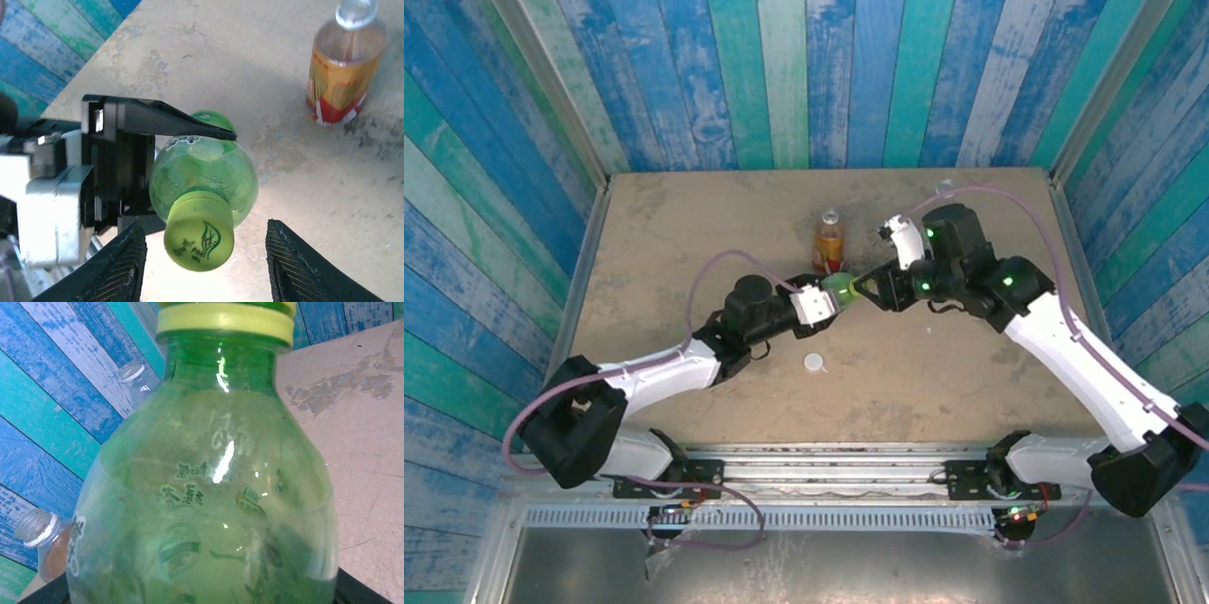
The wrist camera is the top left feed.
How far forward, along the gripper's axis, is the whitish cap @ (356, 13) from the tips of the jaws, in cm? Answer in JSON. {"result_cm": 17.3}
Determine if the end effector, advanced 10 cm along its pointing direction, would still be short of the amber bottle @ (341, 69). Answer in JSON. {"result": true}
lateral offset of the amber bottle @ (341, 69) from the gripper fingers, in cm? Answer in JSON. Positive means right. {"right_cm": 13.4}
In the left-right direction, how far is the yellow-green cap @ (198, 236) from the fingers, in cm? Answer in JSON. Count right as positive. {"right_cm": -0.3}
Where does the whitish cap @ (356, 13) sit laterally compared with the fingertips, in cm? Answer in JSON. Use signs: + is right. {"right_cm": 12.8}
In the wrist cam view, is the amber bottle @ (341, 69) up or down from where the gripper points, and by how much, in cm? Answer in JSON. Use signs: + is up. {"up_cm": 3.1}
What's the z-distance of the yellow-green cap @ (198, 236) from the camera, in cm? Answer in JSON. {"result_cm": 9.9}
